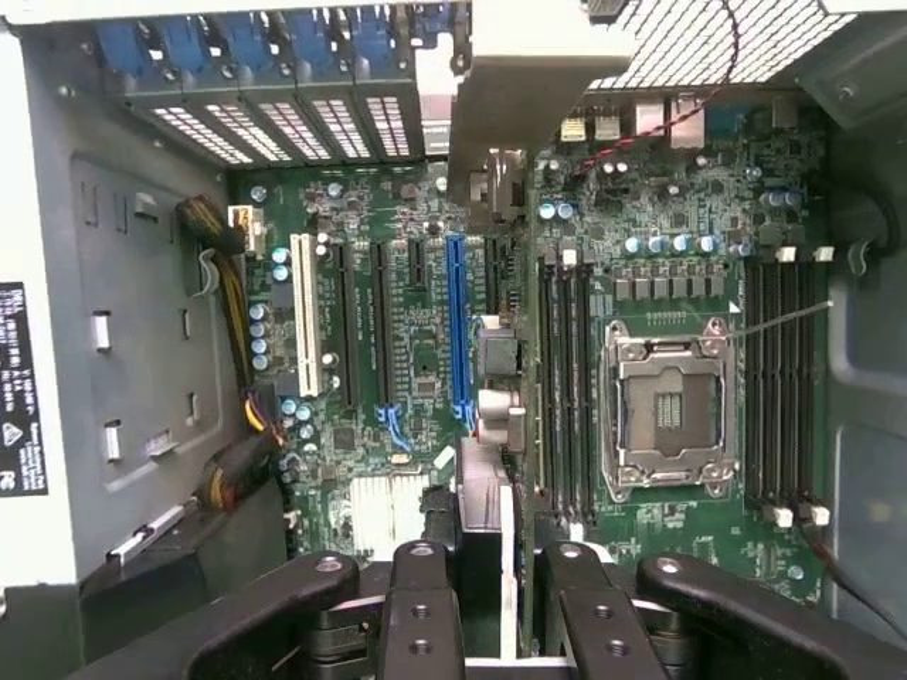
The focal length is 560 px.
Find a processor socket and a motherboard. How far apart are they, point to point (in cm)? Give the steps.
Processor socket: at (666, 386), depth: about 30.9 cm
Motherboard: at (628, 305), depth: about 30.9 cm
Offset across the image: about 5.0 cm
Depth offset = 30.9 - 30.9 = 0.0 cm
Distance = sqrt(offset across the image^2 + depth offset^2) = sqrt(5.0^2 + 0.0^2) = 5.0 cm
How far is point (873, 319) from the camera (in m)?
0.281
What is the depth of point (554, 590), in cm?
9.7
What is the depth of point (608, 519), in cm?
31.6
